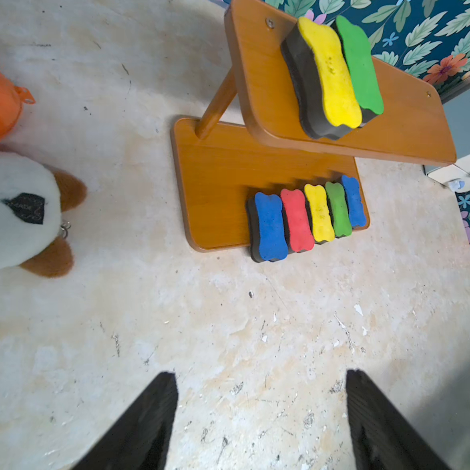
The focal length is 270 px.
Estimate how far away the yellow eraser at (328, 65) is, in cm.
16.9
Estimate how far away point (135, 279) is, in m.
0.234
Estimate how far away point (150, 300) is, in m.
0.236
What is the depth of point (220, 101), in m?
0.242
